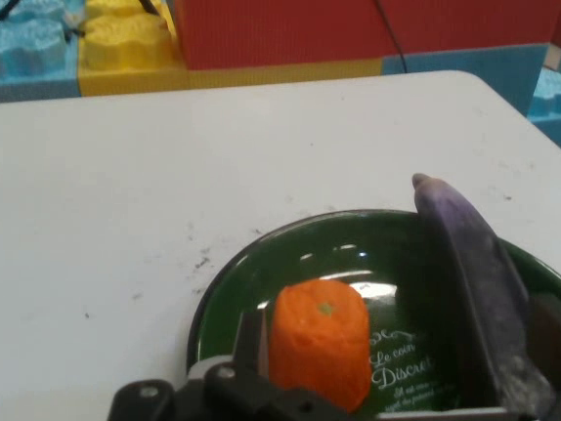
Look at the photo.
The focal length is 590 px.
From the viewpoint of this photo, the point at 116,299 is 37 cm away.
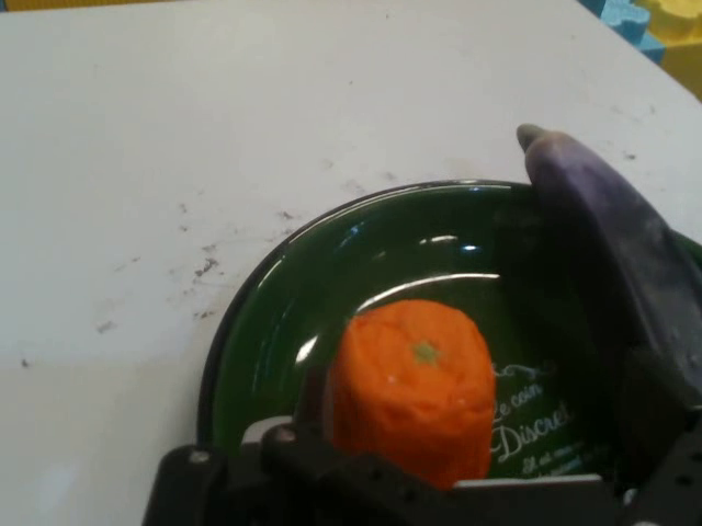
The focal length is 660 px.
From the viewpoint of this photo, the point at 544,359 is 27 cm away.
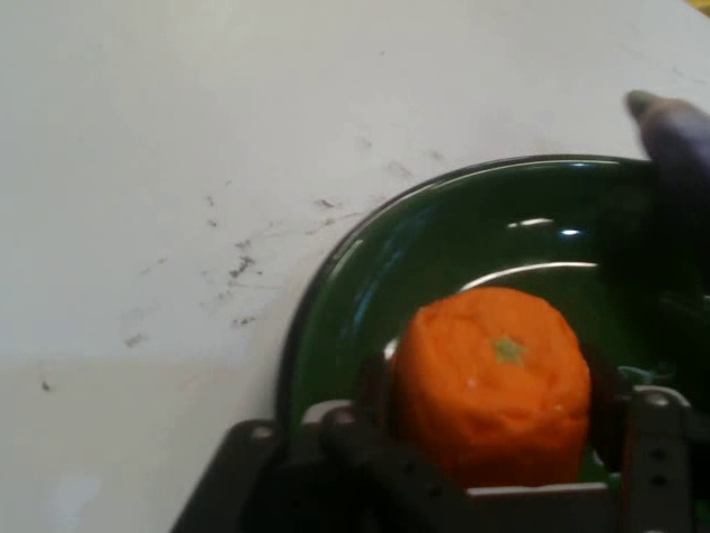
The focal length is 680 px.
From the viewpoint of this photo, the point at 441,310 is 19 cm away.
